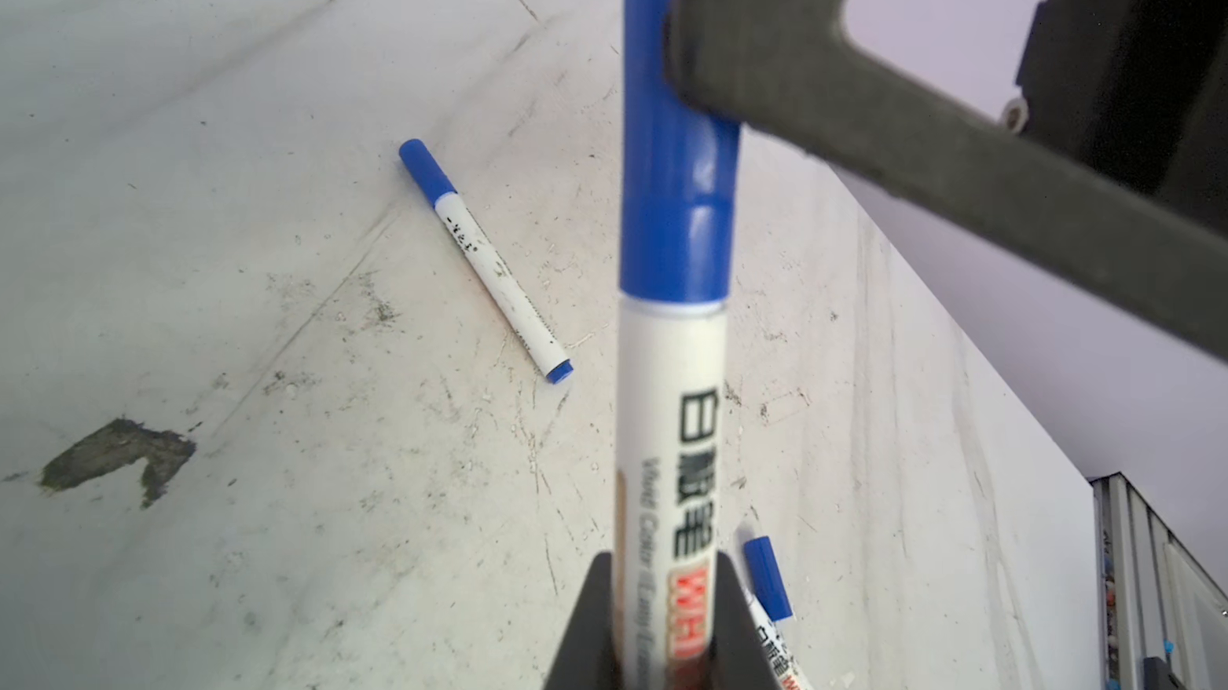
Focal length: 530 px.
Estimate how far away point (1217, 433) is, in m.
0.522
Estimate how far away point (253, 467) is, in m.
0.179
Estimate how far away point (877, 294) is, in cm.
49.5
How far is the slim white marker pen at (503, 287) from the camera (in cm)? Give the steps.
Physical span: about 13.8 cm
Endpoints: (407, 140), (564, 379)
Span in the image = sqrt((564 - 407)^2 + (379 - 140)^2) = 286 px
Depth = focal length * physical span / span in the image = 530 * 13.8 / 286 = 25.6 cm
